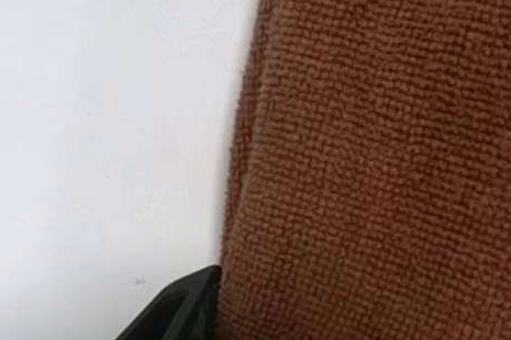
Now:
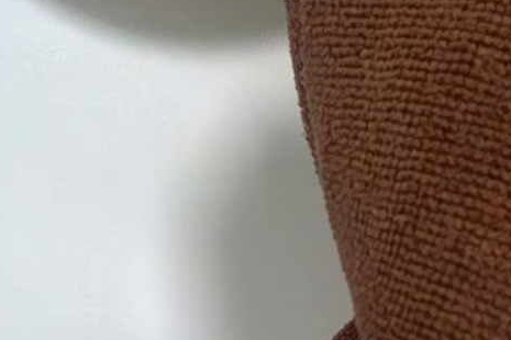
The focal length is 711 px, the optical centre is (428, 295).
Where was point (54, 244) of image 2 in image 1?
out of view
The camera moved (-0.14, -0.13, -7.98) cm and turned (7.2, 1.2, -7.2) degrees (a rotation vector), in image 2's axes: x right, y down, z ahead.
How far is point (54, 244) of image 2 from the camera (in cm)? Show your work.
Same point in image 1: out of view, so can't triangulate
Estimated depth ≈ 23.1 cm
